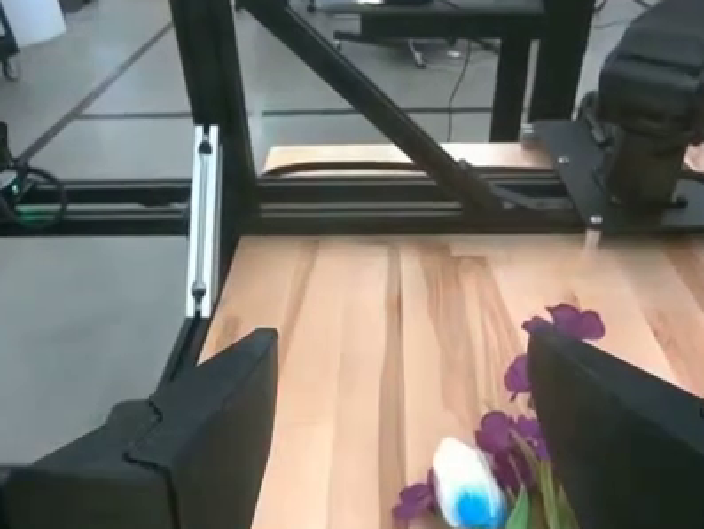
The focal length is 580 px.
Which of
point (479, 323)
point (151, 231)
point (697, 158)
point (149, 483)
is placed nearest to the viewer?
point (149, 483)

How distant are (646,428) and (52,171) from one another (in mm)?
2772

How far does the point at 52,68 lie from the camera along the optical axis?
3.53 metres

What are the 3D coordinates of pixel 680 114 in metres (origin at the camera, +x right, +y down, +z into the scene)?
(0.244, -0.111, 0.422)

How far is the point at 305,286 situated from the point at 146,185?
0.21 meters

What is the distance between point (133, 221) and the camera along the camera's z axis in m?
0.52

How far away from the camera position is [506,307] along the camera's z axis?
0.44 meters

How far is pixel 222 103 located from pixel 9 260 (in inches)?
72.40

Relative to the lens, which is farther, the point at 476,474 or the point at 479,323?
the point at 479,323

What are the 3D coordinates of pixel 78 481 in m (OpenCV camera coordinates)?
(-0.020, 0.016, 0.043)

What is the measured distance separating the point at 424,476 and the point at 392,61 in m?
3.35

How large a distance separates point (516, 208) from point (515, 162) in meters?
0.12

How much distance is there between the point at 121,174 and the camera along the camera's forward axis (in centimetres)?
241.1

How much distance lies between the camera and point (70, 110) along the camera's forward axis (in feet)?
9.78

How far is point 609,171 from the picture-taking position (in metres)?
0.50

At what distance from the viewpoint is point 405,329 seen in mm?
421

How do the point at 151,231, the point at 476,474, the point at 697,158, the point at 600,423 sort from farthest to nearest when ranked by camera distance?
the point at 697,158
the point at 151,231
the point at 476,474
the point at 600,423

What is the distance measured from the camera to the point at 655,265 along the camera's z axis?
468 millimetres

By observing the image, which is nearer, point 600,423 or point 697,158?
point 600,423

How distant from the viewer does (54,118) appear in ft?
9.59

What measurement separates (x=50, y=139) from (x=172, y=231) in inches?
101.92

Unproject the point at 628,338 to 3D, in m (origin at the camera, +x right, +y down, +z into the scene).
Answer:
(0.195, 0.052, 0.406)
